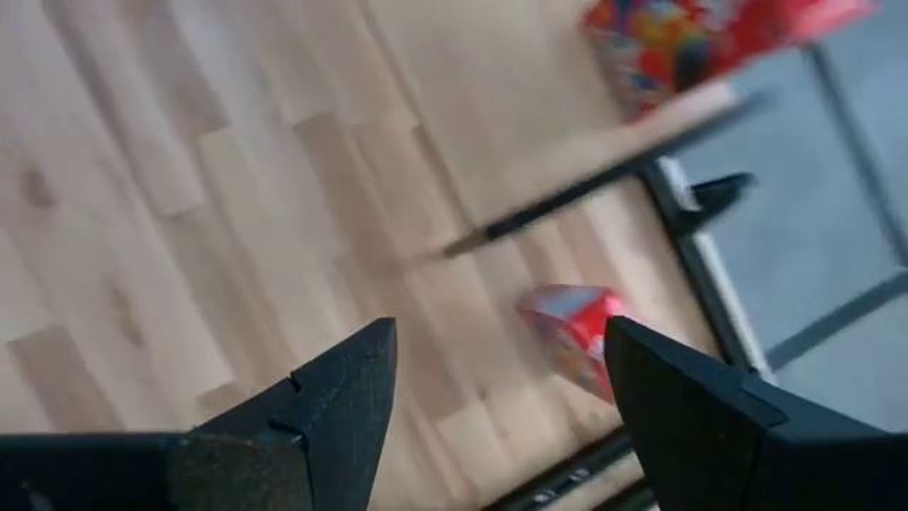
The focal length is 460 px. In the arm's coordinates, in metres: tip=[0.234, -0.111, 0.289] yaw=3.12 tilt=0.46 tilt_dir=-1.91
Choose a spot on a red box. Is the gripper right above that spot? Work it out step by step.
Red box: at (576, 334)
Spot straight below the gripper: (422, 304)
Gap right in the picture ≈ 0.094 m
Gap up in the picture ≈ -0.017 m
Picture right, in the arm's axes = (cos(yaw), sin(yaw)) = (cos(3.12), sin(3.12)) = (-1.000, 0.022)
Picture up, in the arm's axes = (-sin(yaw), cos(yaw)) = (-0.022, -1.000)
Move = gap right * picture right + gap up * picture up = 0.094 * (-1.000, 0.022) + (-0.017) * (-0.022, -1.000) = (-0.094, 0.019) m
New position = tip + move = (0.234, -0.111) + (-0.094, 0.019) = (0.140, -0.092) m
Length of the move = sqrt((-0.094)^2 + 0.019^2) = 0.096 m
Lined up (within 0.02 m)? 0.096 >= 0.02, so no
